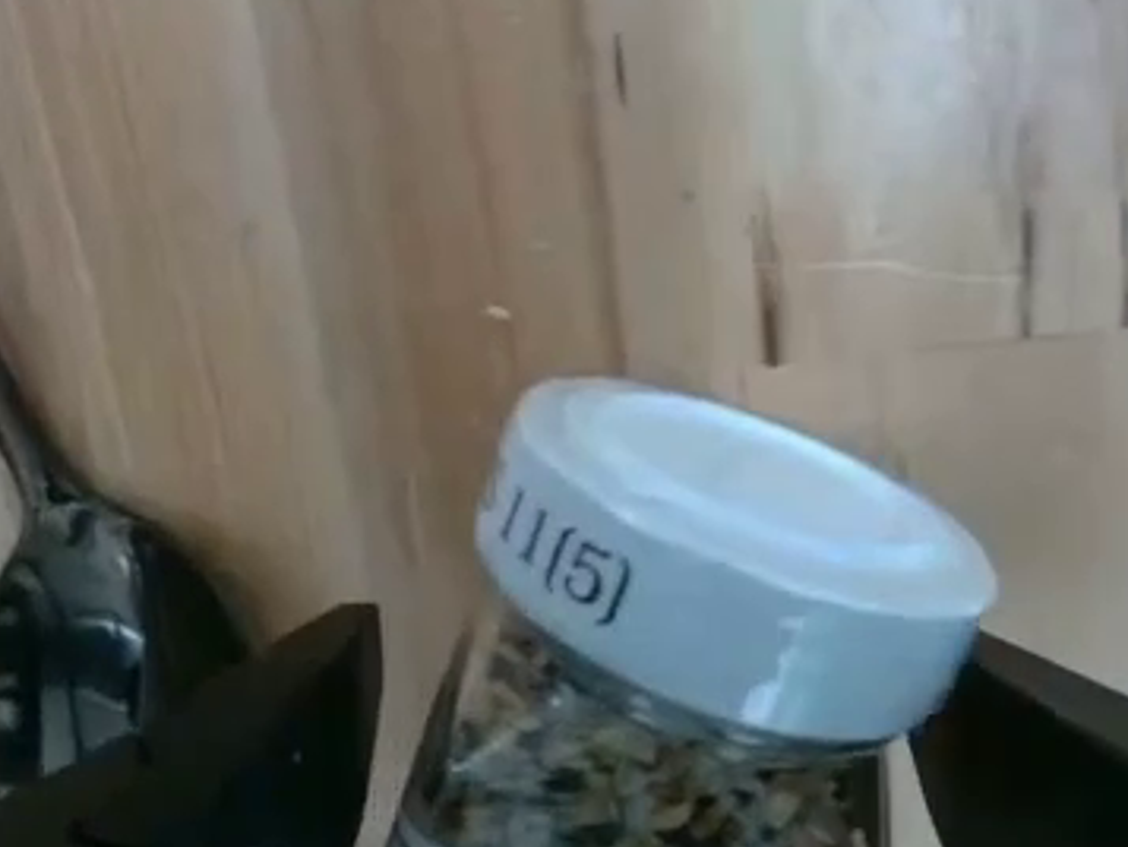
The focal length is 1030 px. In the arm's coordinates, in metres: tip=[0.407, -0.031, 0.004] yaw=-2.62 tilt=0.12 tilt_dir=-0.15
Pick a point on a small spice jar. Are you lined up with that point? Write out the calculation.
Small spice jar: pixel (646, 760)
Going straight down, the gripper lands at: (651, 656)
Error right in the image ≈ -0.001 m
Error up in the image ≈ 0.004 m
Image right, in the arm's axes = (cos(yaw), sin(yaw)) = (cos(-2.62), sin(-2.62)) = (-0.867, -0.498)
Image up, in the arm's axes = (-sin(yaw), cos(yaw)) = (0.498, -0.867)
Move = error right × image right + error up × image up = -0.001 × (-0.867, -0.498) + 0.004 × (0.498, -0.867) = (0.003, -0.003) m
Goal = tip + move = (0.407, -0.031) + (0.003, -0.003) = (0.410, -0.034) m
Length of the move = √(0.003² + (-0.003)²) = 0.004 m
Lined up (within 0.02 m)? 0.004 < 0.02, so yes
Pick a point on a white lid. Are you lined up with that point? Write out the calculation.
White lid: pixel (725, 551)
Going straight down, the gripper lands at: (651, 656)
Error right in the image ≈ 0.004 m
Error up in the image ≈ 0.022 m
Image right, in the arm's axes = (cos(yaw), sin(yaw)) = (cos(-2.62), sin(-2.62)) = (-0.867, -0.498)
Image up, in the arm's axes = (-sin(yaw), cos(yaw)) = (0.498, -0.867)
Move = error right × image right + error up × image up = 0.004 × (-0.867, -0.498) + 0.022 × (0.498, -0.867) = (0.007, -0.021) m
Goal = tip + move = (0.407, -0.031) + (0.007, -0.021) = (0.414, -0.052) m
Length of the move = √(0.007² + (-0.021)²) = 0.022 m
Lined up (within 0.02 m)? 0.022 ≥ 0.02, so no
